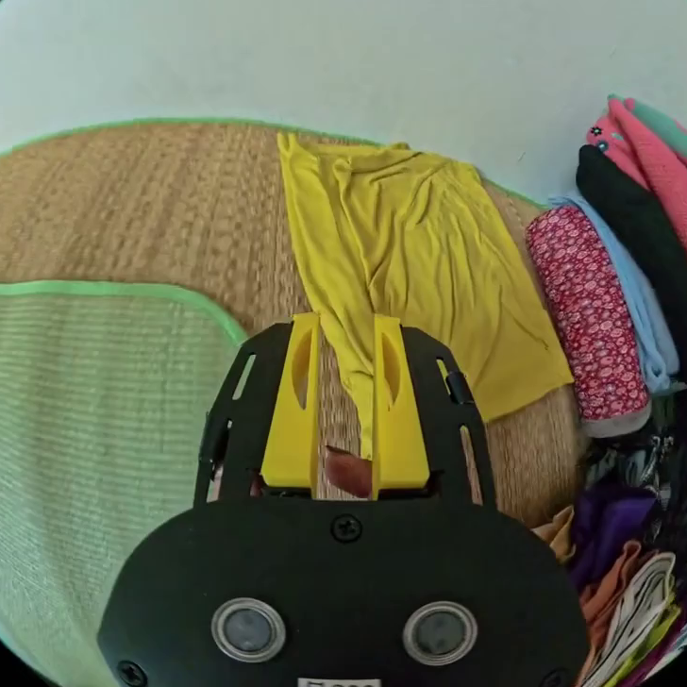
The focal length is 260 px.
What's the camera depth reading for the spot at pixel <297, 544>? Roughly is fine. 4 centimetres
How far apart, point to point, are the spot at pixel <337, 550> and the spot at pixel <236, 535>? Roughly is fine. 2 centimetres
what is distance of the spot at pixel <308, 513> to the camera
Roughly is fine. 5 centimetres
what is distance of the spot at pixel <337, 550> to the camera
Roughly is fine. 4 centimetres
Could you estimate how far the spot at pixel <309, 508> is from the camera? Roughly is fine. 5 centimetres
